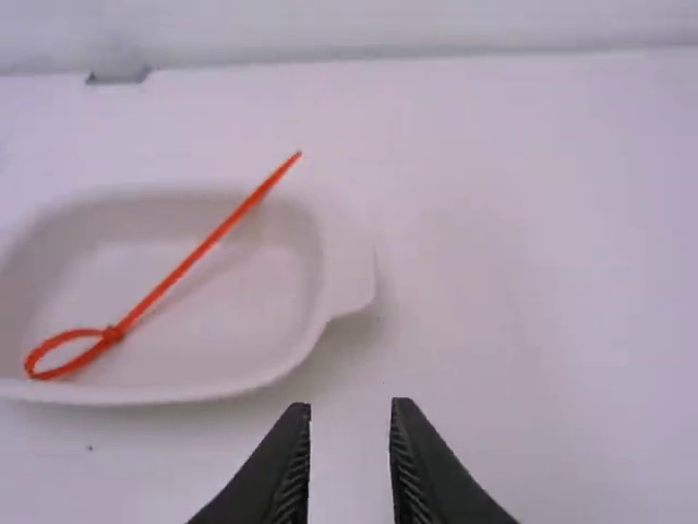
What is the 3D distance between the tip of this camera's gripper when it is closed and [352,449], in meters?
0.120

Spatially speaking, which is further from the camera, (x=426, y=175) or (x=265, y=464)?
(x=426, y=175)

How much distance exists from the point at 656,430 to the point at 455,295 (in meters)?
0.119

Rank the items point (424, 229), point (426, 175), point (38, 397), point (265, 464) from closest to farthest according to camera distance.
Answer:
point (265, 464) → point (38, 397) → point (424, 229) → point (426, 175)

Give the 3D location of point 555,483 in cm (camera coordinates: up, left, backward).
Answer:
(-9.8, -9.3, -19.2)

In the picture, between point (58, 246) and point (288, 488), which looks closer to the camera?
point (288, 488)

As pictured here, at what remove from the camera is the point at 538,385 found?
0.222 meters

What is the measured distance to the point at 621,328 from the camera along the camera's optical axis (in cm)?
24.4

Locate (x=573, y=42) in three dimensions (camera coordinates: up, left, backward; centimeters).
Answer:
(26.0, -25.7, -48.9)

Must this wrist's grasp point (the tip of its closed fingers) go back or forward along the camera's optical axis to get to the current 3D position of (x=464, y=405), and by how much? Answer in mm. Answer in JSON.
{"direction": "forward", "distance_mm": 122}

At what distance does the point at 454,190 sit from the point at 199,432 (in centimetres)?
23.9

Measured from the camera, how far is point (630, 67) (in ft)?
1.494

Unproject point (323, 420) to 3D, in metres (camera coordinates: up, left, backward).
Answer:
(-0.077, 0.014, -0.213)

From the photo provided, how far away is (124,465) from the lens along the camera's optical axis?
20.1 centimetres

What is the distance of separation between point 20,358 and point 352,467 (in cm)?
18.9

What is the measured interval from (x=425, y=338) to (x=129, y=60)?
47.6 centimetres

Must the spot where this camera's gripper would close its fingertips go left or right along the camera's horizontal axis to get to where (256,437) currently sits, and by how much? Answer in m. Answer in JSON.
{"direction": "left", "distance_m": 0.046}

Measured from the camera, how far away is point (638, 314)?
0.249 metres

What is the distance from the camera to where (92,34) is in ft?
1.534

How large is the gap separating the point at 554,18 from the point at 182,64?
1.394 feet

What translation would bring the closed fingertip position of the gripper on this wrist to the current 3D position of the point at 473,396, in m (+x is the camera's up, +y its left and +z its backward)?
(-0.032, -0.063, -0.125)

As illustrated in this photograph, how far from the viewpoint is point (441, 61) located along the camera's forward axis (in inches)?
18.71

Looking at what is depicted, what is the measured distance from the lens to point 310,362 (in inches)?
9.18

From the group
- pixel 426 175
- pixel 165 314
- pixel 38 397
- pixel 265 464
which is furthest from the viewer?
pixel 426 175

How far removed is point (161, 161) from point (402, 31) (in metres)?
0.302

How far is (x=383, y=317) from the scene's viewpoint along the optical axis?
252 mm
